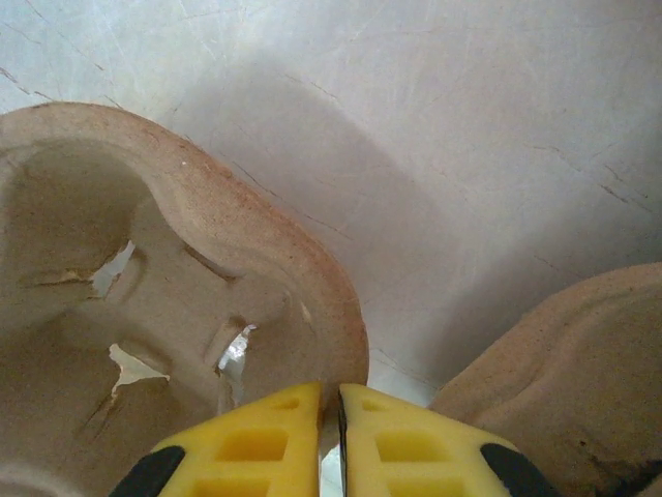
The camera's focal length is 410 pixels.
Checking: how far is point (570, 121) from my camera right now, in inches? 4.6
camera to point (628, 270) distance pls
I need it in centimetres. 9.6
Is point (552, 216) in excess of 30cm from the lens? no
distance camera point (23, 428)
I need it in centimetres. 10.5
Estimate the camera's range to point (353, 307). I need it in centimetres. 9.1
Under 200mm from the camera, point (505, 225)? yes
